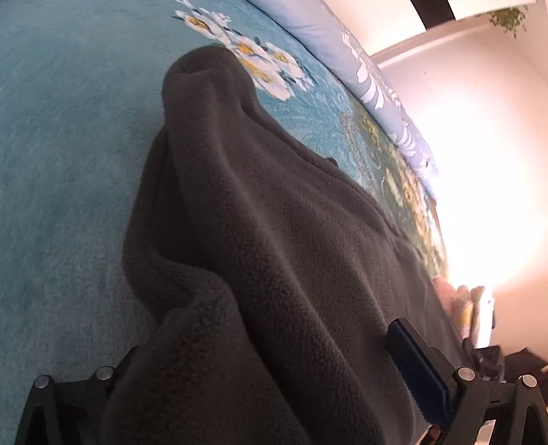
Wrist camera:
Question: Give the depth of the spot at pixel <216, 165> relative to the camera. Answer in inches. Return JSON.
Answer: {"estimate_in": 3.7}

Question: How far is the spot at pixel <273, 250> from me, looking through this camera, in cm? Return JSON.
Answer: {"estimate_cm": 8.7}

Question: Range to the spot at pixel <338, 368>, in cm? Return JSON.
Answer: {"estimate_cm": 7.1}

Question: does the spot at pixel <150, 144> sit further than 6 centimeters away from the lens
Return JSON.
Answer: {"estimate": true}

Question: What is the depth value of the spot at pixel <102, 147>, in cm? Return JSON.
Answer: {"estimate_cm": 11.4}

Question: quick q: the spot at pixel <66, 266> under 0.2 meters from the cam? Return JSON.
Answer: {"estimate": true}

